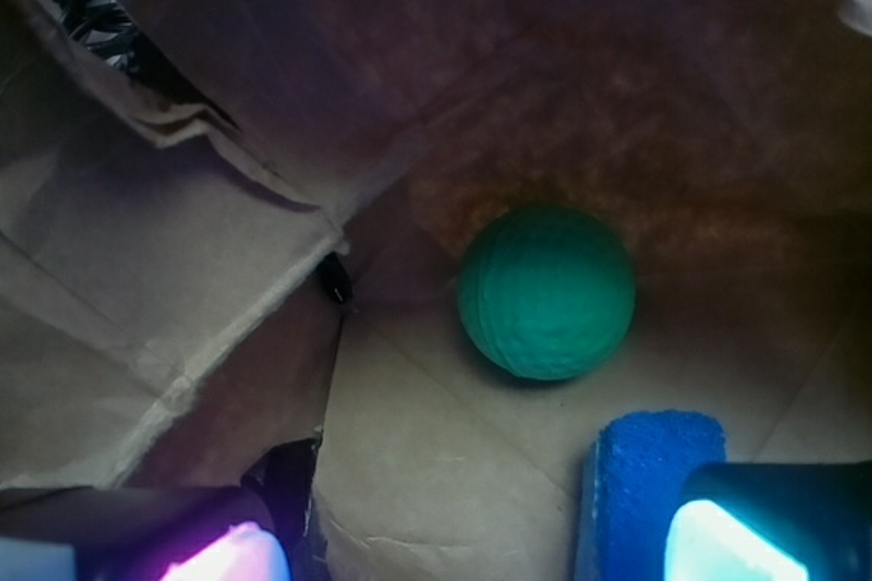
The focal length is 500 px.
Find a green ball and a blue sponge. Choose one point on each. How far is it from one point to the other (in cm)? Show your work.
Green ball: at (546, 290), depth ≈ 10.2 cm
Blue sponge: at (642, 530), depth ≈ 8.4 cm
Gap in the image plane ≈ 4.4 cm
Depth gap = 10.2 - 8.4 = 1.8 cm
Distance = √(gap in the image plane² + depth gap²) = √(4.4² + 1.8²) = 4.8 cm
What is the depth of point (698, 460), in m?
0.092
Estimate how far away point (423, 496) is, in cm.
11.3
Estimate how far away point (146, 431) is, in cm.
7.2
